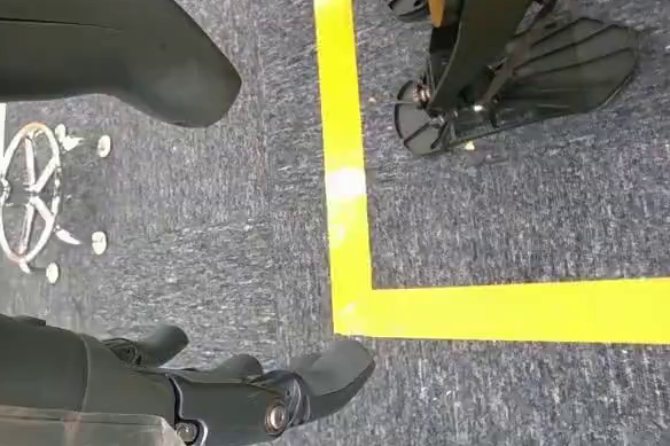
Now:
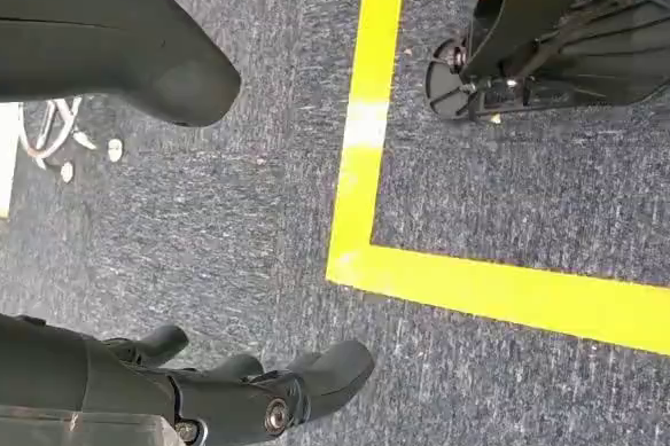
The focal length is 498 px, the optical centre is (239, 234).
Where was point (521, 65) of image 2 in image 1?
[483, 91]
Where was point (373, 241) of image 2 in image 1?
[375, 285]
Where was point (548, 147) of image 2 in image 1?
[526, 163]
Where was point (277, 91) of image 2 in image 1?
[252, 158]
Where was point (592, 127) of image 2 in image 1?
[562, 137]
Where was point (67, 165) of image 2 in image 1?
[51, 266]
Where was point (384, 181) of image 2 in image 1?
[374, 225]
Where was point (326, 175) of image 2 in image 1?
[315, 229]
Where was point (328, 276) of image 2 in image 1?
[337, 330]
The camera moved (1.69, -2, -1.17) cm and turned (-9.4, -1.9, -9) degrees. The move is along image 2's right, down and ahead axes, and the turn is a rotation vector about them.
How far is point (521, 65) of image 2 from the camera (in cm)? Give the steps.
Same point in image 1: (483, 91)
Lens distortion: small
With the camera's turn undone = (483, 91) rotated by (9.4, 1.9, 9) degrees = (546, 40)
Shift in x = 546 - 521 = 25 px
Pixels from centre = 546 - 239 = 307 px
Depth = (focal length * move right - pixels from centre * move ahead) / shift = (498 * 1.69 - 307 * (-1.17)) / 25 = (841.62 - (-359.19)) / 25 = 1200.81 / 25 = 48.0 cm
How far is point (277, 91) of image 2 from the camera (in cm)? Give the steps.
Same point in image 1: (252, 158)
Lens distortion: small
With the camera's turn undone = (252, 158) rotated by (9.4, 1.9, 9) degrees = (288, 76)
Shift in y = 76 - 91 = -15 px
Pixels from centre = 76 - 234 = -158 px
Depth = (focal length * move down - pixels from centre * move ahead) / shift = (498 * (-2) - (-158) * (-1.17)) / (-15) = (-996 - 184.86) / (-15) = -1180.86 / (-15) = 78.7 cm
